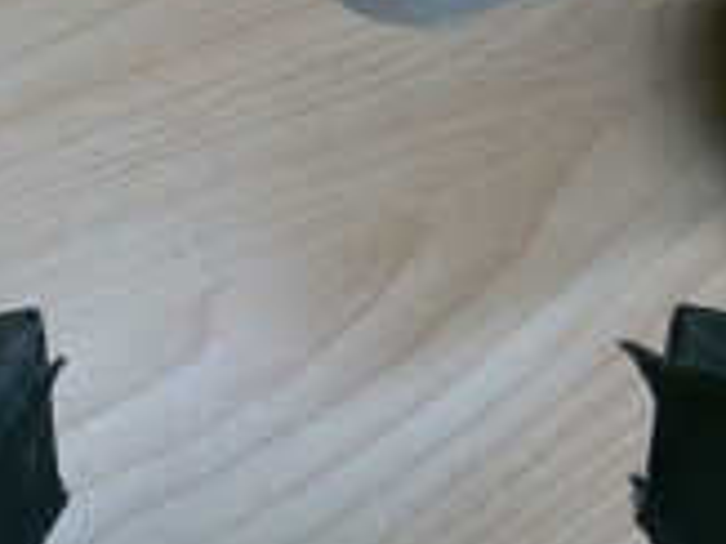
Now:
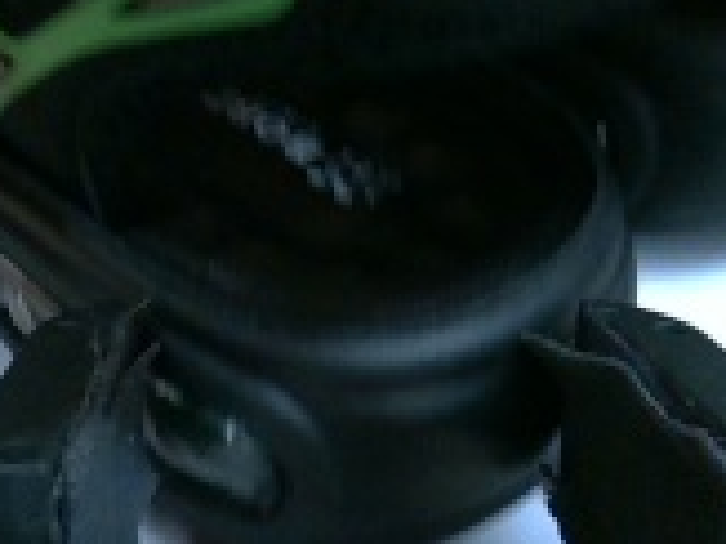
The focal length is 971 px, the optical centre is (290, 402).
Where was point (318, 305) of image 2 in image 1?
out of view
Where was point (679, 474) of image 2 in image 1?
on the gripper
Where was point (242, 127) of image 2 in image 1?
out of view
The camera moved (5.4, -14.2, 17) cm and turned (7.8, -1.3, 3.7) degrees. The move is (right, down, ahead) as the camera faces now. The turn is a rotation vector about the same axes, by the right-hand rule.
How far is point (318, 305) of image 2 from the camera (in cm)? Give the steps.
Match in image 1: out of view, so can't triangulate
Depth ~ 9.2 cm
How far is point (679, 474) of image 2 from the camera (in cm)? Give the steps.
Match in image 1: it moves with the camera, so can't triangulate
Depth ~ 7.7 cm
